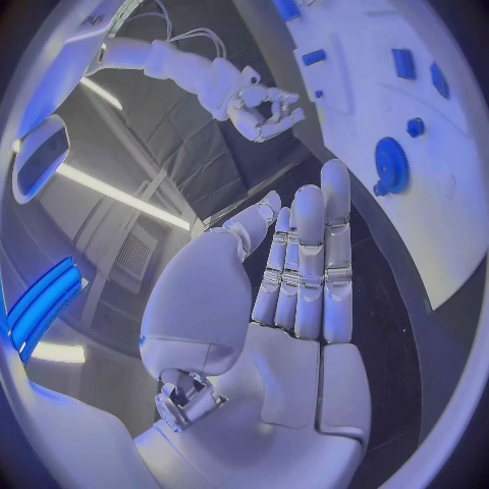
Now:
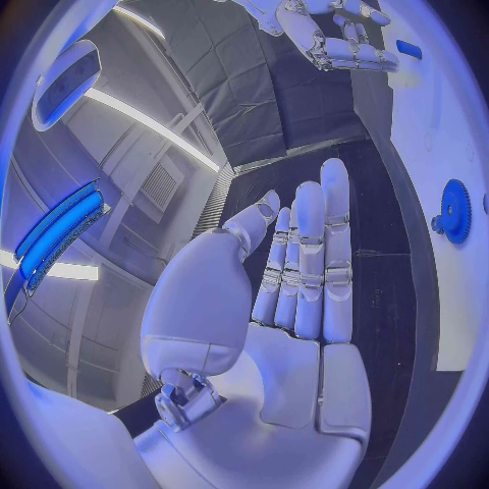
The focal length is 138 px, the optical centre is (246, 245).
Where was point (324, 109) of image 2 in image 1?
[272, 143]
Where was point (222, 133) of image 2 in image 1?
[187, 192]
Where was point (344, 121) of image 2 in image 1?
[292, 147]
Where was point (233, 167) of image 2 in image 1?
[203, 220]
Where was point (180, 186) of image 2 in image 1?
[155, 252]
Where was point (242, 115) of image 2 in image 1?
[202, 171]
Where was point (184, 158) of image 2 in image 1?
[154, 224]
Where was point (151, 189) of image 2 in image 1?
[126, 261]
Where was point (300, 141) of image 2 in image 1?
[257, 179]
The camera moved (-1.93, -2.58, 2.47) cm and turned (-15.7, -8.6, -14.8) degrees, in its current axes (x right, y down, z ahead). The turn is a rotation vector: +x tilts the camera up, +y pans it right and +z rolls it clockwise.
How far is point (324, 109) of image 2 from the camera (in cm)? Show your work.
In image 1: (272, 143)
Lens distortion: too large to triangulate
Estimated depth ≈ 68.7 cm
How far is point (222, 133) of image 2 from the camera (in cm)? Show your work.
In image 1: (187, 192)
Lens distortion: too large to triangulate
Estimated depth ≈ 107.6 cm
